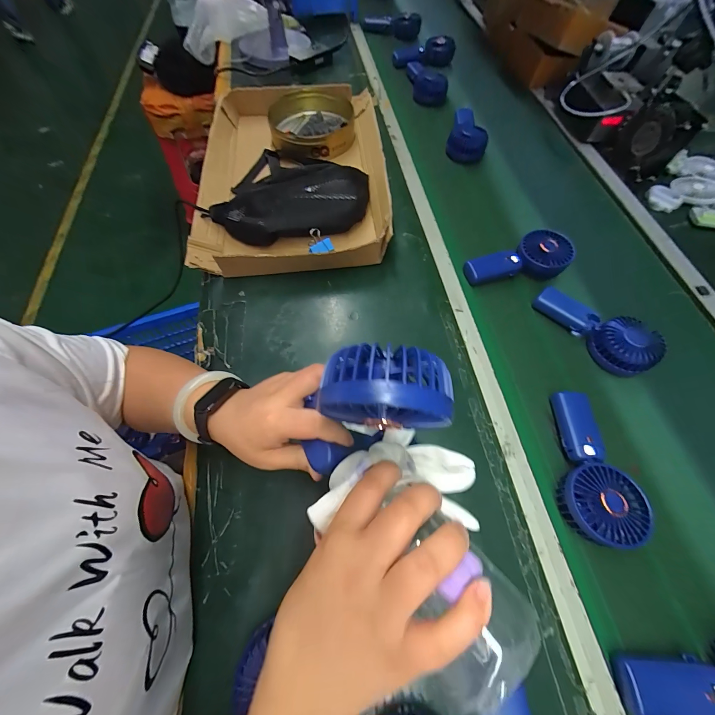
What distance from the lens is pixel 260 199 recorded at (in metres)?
0.51

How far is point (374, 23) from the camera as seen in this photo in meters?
0.91

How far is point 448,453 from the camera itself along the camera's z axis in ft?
0.81

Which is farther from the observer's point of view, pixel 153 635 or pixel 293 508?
pixel 293 508

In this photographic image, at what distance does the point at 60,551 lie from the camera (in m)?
0.18

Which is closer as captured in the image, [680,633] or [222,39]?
[680,633]

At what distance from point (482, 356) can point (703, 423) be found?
11.99 inches

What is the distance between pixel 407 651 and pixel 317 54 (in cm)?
113.4

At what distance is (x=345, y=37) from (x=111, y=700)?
48.54 inches

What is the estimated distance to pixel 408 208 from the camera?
2.048ft

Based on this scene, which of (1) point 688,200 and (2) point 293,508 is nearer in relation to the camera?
(2) point 293,508

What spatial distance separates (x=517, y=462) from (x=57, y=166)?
7.453 feet

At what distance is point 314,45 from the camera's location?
794 millimetres

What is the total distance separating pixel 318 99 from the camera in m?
0.68

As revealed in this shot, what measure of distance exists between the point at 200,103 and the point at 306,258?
90.3 cm

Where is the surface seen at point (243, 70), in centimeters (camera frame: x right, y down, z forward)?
(-27.4, -68.8, 73.0)

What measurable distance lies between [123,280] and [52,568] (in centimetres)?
166.2

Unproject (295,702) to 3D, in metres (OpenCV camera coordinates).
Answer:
(-0.031, 0.173, 0.153)

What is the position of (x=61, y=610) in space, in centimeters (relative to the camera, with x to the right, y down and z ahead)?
(-16.7, 14.3, 17.2)

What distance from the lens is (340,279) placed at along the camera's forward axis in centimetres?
52.7

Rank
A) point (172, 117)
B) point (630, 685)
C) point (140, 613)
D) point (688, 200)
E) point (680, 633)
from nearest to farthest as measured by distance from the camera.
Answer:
point (140, 613)
point (630, 685)
point (680, 633)
point (688, 200)
point (172, 117)

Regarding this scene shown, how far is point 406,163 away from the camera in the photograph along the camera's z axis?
2.076 feet

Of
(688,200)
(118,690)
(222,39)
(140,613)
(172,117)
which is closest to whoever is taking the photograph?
(118,690)
